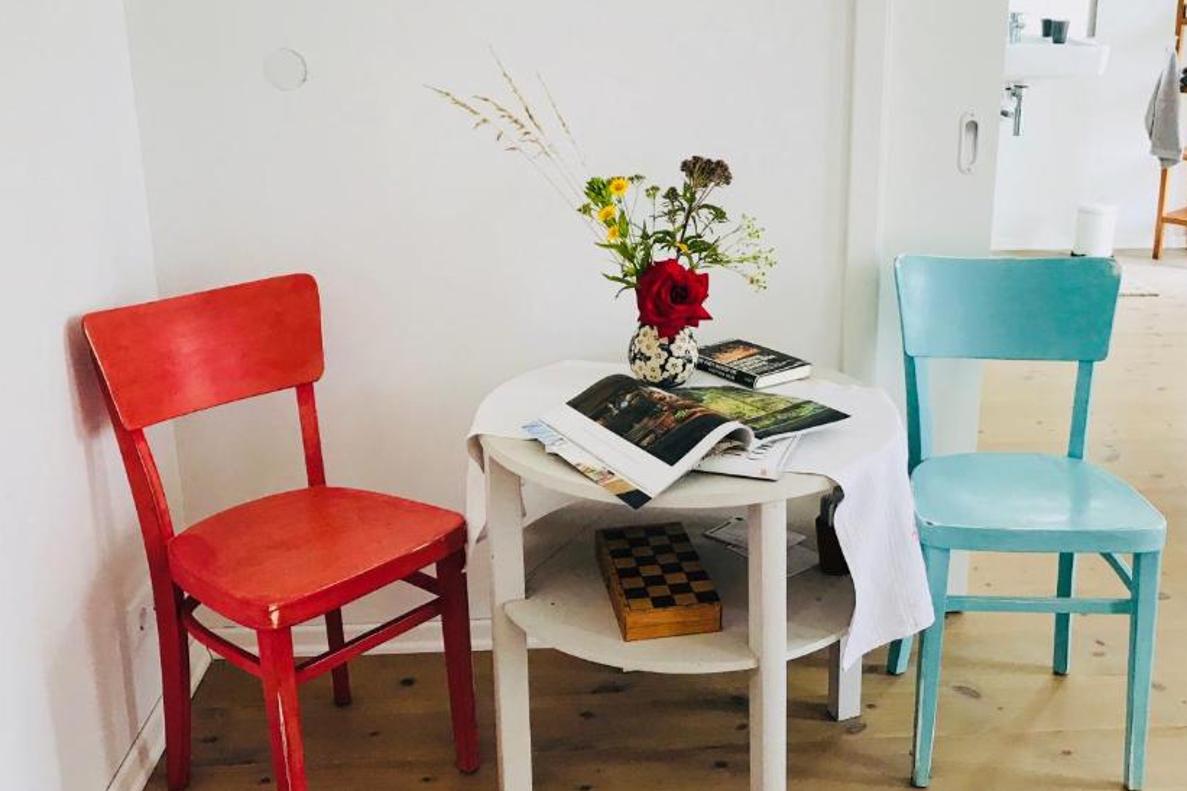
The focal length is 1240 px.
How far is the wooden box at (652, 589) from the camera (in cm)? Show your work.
Opposite edges: (603, 582), (713, 582)
True size ≈ 17.5 cm
Apparent size = 713 - 603 = 110 px
Distance from the camera = focal length × true size / apparent size = 1240 × 17.5 / 110 = 197.3 cm
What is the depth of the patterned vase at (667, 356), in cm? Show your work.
Opposite edges: (627, 356), (698, 356)
True size ≈ 11.8 cm
Apparent size = 698 - 627 = 71 px
Distance from the camera = focal length × true size / apparent size = 1240 × 11.8 / 71 = 206.1 cm
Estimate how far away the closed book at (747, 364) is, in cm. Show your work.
Opposite edges: (700, 347), (801, 379)
True size ≈ 18.7 cm
Apparent size = √((801 - 700)² + (379 - 347)²) = 106 px
Distance from the camera = focal length × true size / apparent size = 1240 × 18.7 / 106 = 218.8 cm
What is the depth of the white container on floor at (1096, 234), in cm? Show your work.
Opposite edges: (1094, 203), (1094, 257)
True size ≈ 24.5 cm
Apparent size = 257 - 203 = 54 px
Distance from the camera = focal length × true size / apparent size = 1240 × 24.5 / 54 = 562.6 cm
